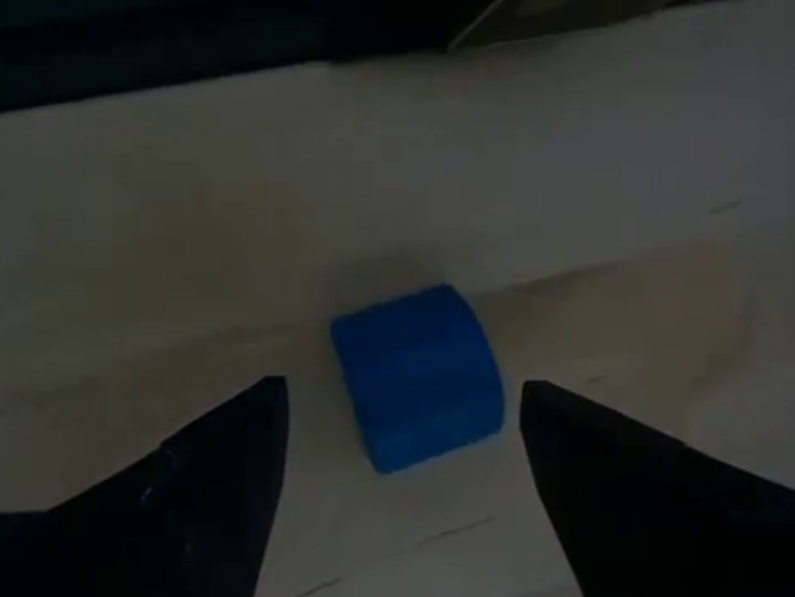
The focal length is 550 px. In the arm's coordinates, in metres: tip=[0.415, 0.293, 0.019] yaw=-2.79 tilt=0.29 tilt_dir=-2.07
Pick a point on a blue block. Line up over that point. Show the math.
Blue block: pixel (411, 342)
Spot straight below the gripper: (399, 385)
Gap right in the picture ≈ 0.003 m
Gap up in the picture ≈ 0.008 m
Picture right, in the arm's axes = (cos(yaw), sin(yaw)) = (cos(-2.79), sin(-2.79)) = (-0.939, -0.344)
Picture up, in the arm's axes = (-sin(yaw), cos(yaw)) = (0.344, -0.939)
Move = gap right × picture right + gap up × picture up = 0.003 × (-0.939, -0.344) + 0.008 × (0.344, -0.939) = (0.000, -0.009) m
Goal = tip + move = (0.415, 0.293) + (0.000, -0.009) = (0.415, 0.284) m
Length of the move = √(0.000² + (-0.009)²) = 0.009 m
Already lined up (within 0.02 m)? 0.009 < 0.02, so yes
